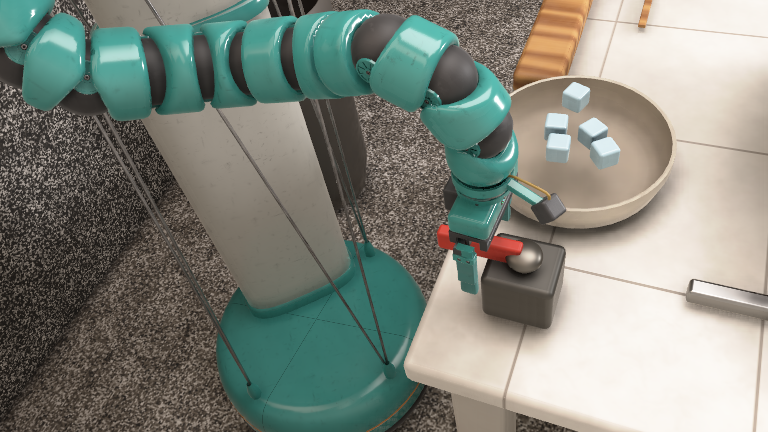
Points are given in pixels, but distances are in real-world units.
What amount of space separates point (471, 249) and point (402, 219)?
1.302 meters

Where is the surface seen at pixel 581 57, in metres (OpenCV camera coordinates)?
(0.378, -0.304, 1.297)

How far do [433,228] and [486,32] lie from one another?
937 millimetres

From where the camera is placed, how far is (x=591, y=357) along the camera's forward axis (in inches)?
36.29

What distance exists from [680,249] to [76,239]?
5.348 feet

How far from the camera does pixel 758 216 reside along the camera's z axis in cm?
102.1

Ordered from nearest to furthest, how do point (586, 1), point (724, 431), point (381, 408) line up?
point (724, 431)
point (586, 1)
point (381, 408)

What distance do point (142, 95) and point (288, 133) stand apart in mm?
546

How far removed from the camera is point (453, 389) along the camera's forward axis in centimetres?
95.1

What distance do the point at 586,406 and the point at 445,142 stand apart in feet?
1.412

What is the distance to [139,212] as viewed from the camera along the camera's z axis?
217.8cm

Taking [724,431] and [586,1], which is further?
[586,1]

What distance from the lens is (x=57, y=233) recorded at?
188.3 centimetres

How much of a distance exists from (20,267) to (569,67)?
1469 millimetres

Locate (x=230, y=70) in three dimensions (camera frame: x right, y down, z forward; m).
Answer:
(-0.173, -0.164, 0.764)

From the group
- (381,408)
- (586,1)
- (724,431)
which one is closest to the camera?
(724,431)

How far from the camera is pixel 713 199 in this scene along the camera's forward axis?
3.450 feet

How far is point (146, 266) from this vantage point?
2.098 m

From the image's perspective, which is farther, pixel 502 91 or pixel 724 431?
pixel 724 431

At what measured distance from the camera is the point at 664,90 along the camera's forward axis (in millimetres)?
1211

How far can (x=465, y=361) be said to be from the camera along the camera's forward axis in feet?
3.102

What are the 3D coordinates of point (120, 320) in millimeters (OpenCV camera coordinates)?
(-772, 306, 1986)
